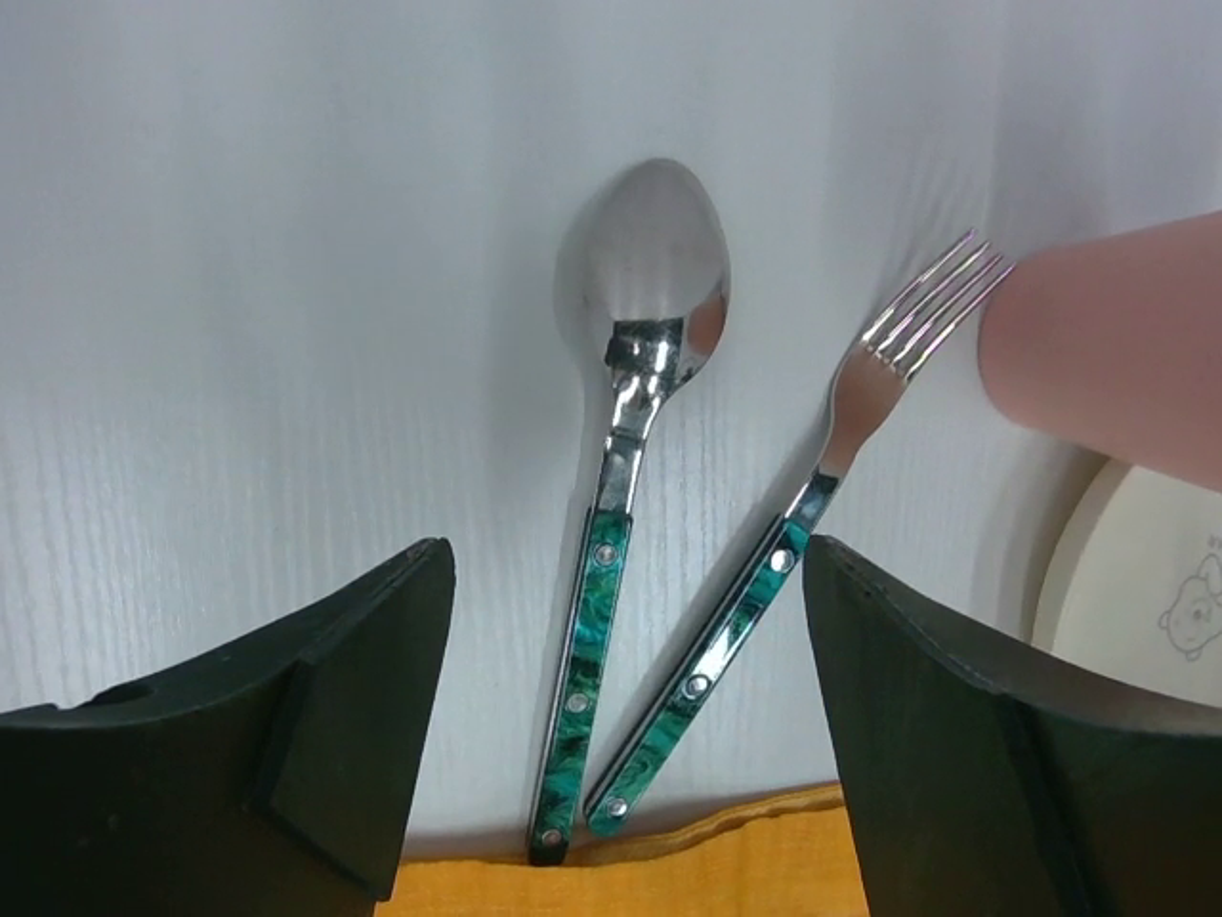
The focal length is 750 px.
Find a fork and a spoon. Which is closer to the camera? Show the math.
Fork: at (930, 306), depth: about 23.3 cm
Spoon: at (655, 253), depth: about 20.6 cm
Comparison: 20.6 < 23.3
Closer to the camera: spoon
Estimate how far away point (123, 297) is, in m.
0.175
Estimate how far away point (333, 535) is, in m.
0.198
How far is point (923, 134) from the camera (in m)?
0.222
